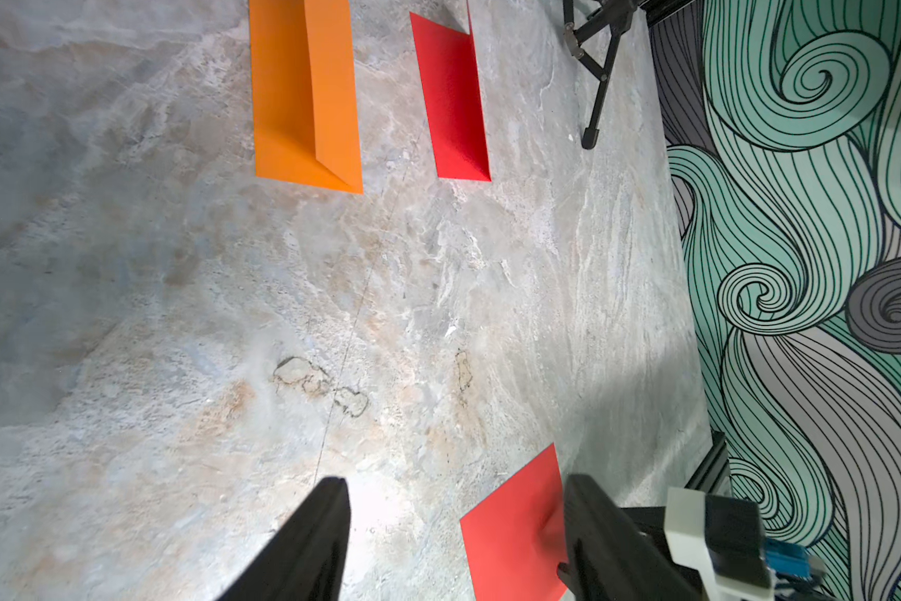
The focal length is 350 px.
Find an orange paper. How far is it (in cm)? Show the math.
Location: (307, 149)
Edges: (252, 86), (354, 82)
Apparent span = sqrt((354 - 252)^2 + (86 - 82)^2) = 102 px
Actual span: about 5.9 cm
Depth = focal length * actual span / apparent span = 350 * 5.9 / 102 = 20.2 cm
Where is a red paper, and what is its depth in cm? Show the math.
Location: (447, 47)
Edges: (441, 25), (464, 179)
Apparent span = sqrt((464 - 441)^2 + (179 - 25)^2) = 156 px
Actual span: about 12.0 cm
Depth = focal length * actual span / apparent span = 350 * 12.0 / 156 = 26.9 cm
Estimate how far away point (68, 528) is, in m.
0.134
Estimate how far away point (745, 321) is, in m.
0.607
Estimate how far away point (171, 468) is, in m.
0.153
